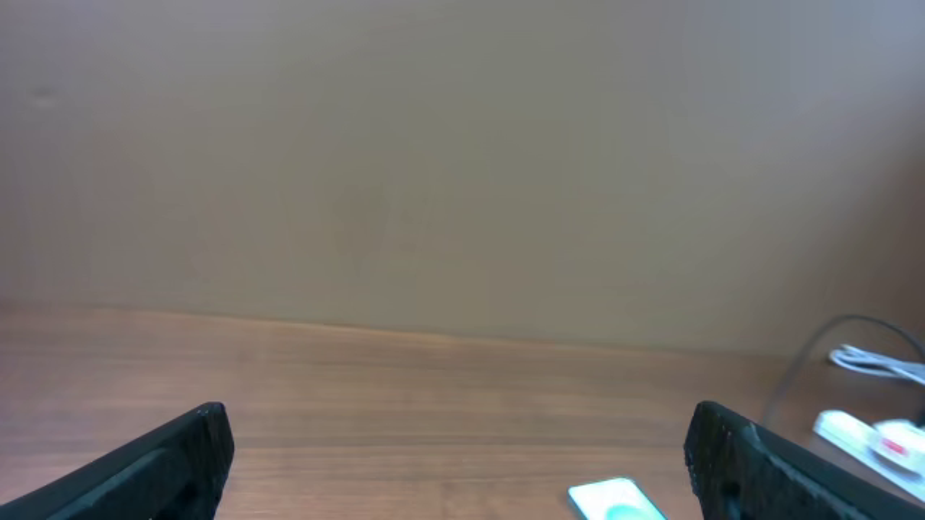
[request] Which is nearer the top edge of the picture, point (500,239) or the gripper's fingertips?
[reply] Point (500,239) is closer to the top edge than the gripper's fingertips.
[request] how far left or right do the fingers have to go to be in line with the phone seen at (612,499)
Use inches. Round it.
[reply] In the left-right direction, the phone seen at (612,499) is displaced from the claw by 5 in to the right.
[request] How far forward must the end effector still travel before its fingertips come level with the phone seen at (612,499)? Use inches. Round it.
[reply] Projected onto the approach axis, the distance from the fingertips to the phone seen at (612,499) comes to 8 in.
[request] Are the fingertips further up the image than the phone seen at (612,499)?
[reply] Yes.
